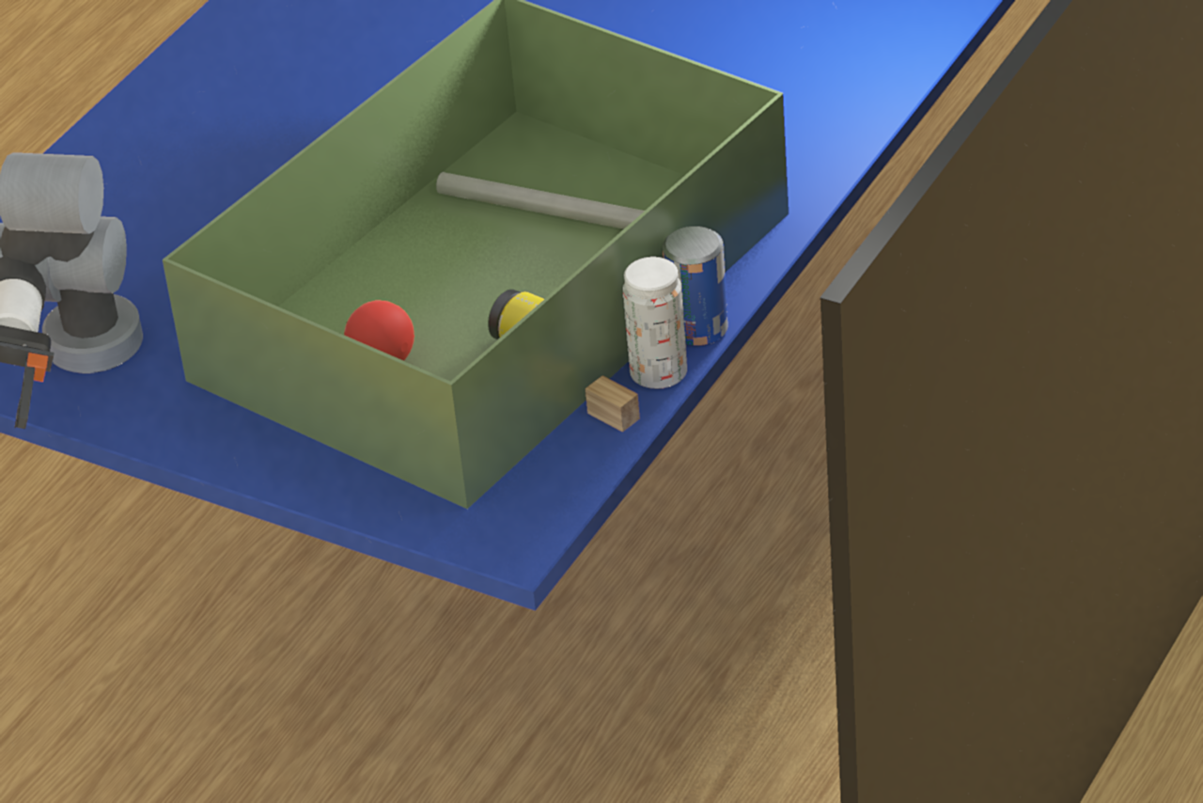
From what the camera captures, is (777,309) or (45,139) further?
(45,139)

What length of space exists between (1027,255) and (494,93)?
0.885 m

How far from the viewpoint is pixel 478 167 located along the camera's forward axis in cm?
407.4

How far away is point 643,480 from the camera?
185.18 inches

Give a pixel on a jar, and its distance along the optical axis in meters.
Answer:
(654, 322), 3.675 meters

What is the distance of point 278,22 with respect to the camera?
4.350 meters

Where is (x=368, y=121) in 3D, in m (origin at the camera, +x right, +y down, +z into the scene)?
(-0.265, -0.319, 3.916)

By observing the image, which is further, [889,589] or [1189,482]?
[1189,482]

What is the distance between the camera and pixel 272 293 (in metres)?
3.879

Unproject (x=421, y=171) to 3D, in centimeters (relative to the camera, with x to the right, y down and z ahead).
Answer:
(-21.1, -27.0, 403.7)

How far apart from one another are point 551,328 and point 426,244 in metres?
0.386

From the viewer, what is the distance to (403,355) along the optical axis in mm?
3769

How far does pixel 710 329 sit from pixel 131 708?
1.090 meters

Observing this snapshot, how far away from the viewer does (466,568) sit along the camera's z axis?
11.628ft

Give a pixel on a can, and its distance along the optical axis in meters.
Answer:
(699, 282), 3.731 meters

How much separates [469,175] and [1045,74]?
36.37 inches

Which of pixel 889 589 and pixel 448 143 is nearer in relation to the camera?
pixel 889 589

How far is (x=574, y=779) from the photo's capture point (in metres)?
4.281

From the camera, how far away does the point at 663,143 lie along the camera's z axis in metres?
4.023
